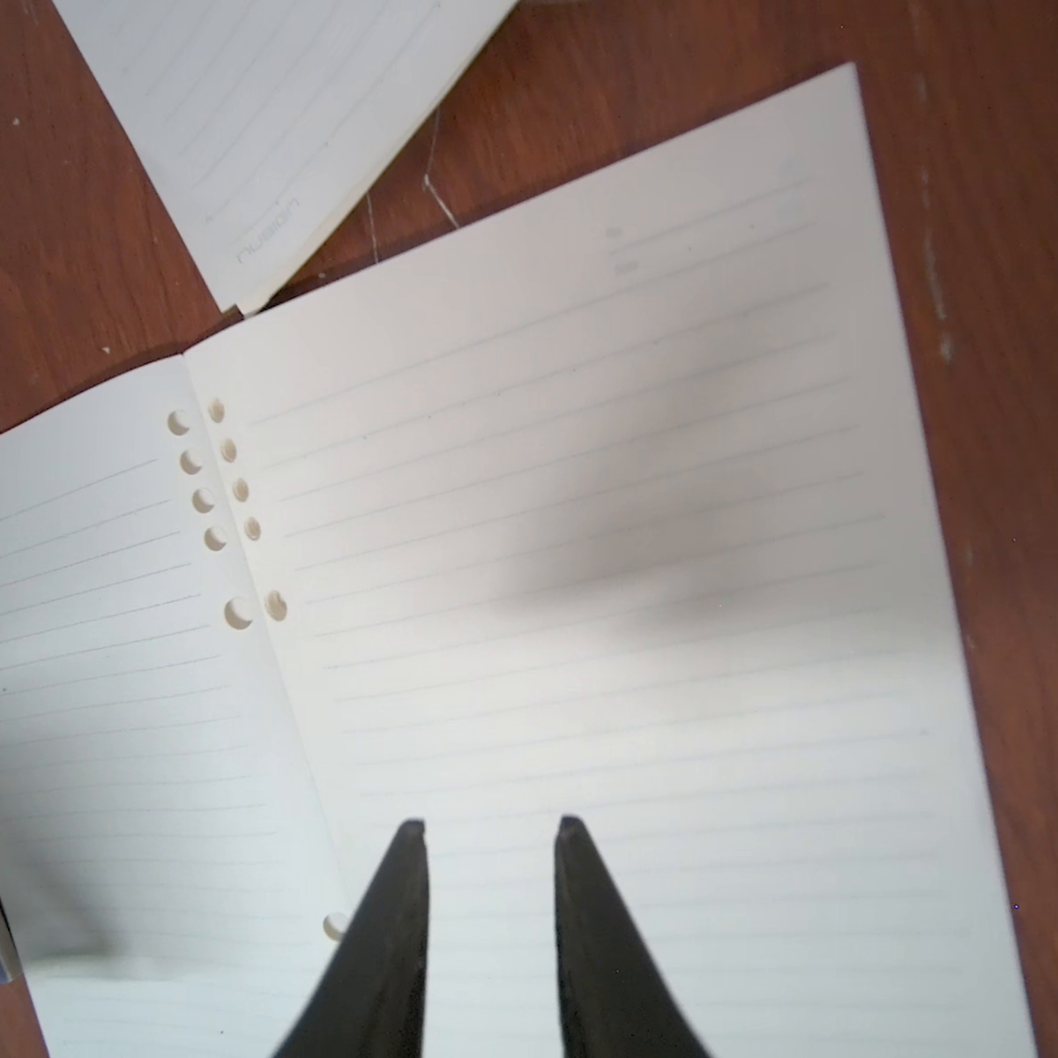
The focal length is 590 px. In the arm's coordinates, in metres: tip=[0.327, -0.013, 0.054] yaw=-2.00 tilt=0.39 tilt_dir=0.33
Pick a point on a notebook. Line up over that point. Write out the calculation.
Notebook: pixel (487, 553)
Spot straight below the gripper: (560, 723)
Offset right in the image ≈ -0.017 m
Offset up in the image ≈ 0.036 m
Image right, in the arm's axes = (cos(yaw), sin(yaw)) = (cos(-2.00), sin(-2.00)) = (-0.416, -0.909)
Image up, in the arm's axes = (-sin(yaw), cos(yaw)) = (0.909, -0.416)
Move = offset right · image right + offset up · image up = -0.017 · (-0.416, -0.909) + 0.036 · (0.909, -0.416) = (0.040, 0.000) m
Target = tip + move = (0.327, -0.013) + (0.040, 0.000) = (0.367, -0.013) m
Length of the move = √(0.040² + 0.000²) = 0.040 m
Already lined up (within 0.02 m)? 0.040 ≥ 0.02, so no
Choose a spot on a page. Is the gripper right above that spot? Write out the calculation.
Page: pixel (270, 100)
Spot straight below the gripper: (560, 723)
Offset right in the image ≈ -0.066 m
Offset up in the image ≈ 0.127 m
Image right, in the arm's axes = (cos(yaw), sin(yaw)) = (cos(-2.00), sin(-2.00)) = (-0.416, -0.909)
Image up, in the arm's axes = (-sin(yaw), cos(yaw)) = (0.909, -0.416)
Move = offset right · image right + offset up · image up = -0.066 · (-0.416, -0.909) + 0.127 · (0.909, -0.416) = (0.143, 0.007) m
Target = tip + move = (0.327, -0.013) + (0.143, 0.007) = (0.470, -0.006) m
Length of the move = √(0.143² + 0.007²) = 0.143 m
Lined up (within 0.02 m)? 0.143 ≥ 0.02, so no
